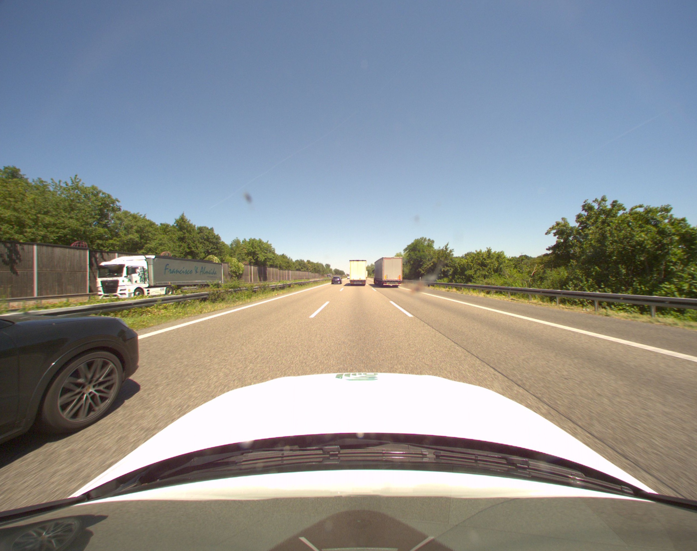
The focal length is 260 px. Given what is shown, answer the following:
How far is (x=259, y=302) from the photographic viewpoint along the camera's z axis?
51.4 ft

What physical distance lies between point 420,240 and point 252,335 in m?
48.1

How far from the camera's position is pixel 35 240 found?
78.4 ft

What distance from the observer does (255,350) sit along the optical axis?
5376 millimetres

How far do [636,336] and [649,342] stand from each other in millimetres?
476

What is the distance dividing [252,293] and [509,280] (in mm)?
19698

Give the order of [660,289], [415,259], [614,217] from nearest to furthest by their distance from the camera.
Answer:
[660,289] < [614,217] < [415,259]

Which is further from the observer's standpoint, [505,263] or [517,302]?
[505,263]

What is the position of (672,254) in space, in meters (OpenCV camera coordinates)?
(14.00, -0.83, 11.44)

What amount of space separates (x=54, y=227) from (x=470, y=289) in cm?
4154

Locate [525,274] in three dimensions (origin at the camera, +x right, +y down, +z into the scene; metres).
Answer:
(15.67, 0.08, 23.74)

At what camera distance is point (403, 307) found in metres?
12.6

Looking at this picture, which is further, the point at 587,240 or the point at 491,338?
the point at 587,240

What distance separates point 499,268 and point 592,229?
8817 mm

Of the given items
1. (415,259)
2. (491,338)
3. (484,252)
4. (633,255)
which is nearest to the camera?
(491,338)

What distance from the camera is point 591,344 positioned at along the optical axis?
18.1 feet

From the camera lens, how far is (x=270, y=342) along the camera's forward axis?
6.07 m

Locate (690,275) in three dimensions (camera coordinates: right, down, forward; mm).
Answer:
(12710, 63, 9844)

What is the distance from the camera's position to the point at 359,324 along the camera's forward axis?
8.13 metres

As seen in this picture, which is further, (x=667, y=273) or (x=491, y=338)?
(x=667, y=273)

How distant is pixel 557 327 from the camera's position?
7307mm

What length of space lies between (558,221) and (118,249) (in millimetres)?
52501

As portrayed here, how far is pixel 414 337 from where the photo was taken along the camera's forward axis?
633 cm
